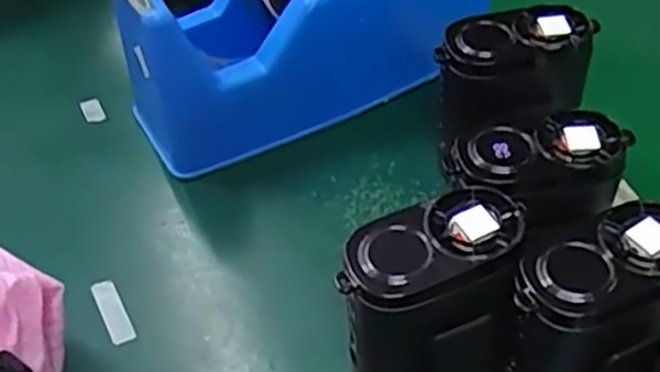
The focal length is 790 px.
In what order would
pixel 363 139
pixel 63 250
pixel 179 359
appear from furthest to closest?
1. pixel 363 139
2. pixel 63 250
3. pixel 179 359

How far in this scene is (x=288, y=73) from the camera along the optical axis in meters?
0.410

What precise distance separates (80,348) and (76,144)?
13.5cm

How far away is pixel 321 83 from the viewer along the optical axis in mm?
424

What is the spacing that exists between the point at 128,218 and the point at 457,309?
0.652 ft

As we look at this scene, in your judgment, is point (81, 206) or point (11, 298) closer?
point (11, 298)

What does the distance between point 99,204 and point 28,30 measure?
0.186m

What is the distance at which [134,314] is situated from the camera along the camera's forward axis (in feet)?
1.210

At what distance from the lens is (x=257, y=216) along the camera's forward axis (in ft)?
1.315

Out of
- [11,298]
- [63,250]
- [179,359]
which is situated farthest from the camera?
[63,250]

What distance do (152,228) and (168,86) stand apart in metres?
0.071

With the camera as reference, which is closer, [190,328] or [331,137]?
[190,328]

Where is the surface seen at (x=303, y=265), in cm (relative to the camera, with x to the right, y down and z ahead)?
(-1.3, 3.9, 37.8)

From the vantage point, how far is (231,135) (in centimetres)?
41.9

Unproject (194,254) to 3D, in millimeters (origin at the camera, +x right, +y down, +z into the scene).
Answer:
(-66, 34, 388)

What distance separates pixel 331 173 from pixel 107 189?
0.117m

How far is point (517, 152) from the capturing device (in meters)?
0.303

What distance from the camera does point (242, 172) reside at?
424 millimetres

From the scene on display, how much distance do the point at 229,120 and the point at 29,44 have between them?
0.188 m

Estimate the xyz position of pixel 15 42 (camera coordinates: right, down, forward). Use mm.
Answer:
(-201, -91, 522)

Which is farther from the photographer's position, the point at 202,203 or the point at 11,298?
the point at 202,203

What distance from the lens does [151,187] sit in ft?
1.368

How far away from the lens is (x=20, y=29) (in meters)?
0.538
